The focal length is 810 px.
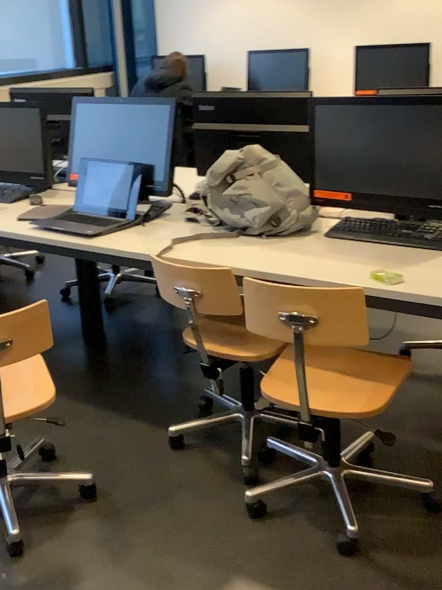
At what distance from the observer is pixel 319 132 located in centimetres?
293

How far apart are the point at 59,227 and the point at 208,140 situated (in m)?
0.78

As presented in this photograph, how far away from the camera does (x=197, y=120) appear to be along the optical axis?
3.58 meters

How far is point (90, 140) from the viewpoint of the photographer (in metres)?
3.39

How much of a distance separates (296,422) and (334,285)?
838 millimetres

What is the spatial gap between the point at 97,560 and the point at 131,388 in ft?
3.73

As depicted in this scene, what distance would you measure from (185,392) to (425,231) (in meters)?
1.22

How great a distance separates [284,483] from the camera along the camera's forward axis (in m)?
2.64

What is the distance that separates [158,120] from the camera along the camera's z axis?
3258 mm

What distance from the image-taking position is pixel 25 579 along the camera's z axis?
2307 millimetres

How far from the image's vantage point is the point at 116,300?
444 centimetres

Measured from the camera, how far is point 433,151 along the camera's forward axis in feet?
8.67

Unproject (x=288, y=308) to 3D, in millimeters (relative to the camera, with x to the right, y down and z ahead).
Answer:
(186, 36, 2257)

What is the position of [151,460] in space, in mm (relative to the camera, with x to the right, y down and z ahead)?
(-249, 591, 2906)

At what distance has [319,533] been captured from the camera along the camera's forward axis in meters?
2.46

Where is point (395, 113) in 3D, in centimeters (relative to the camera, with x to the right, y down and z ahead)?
(58, -60, 269)
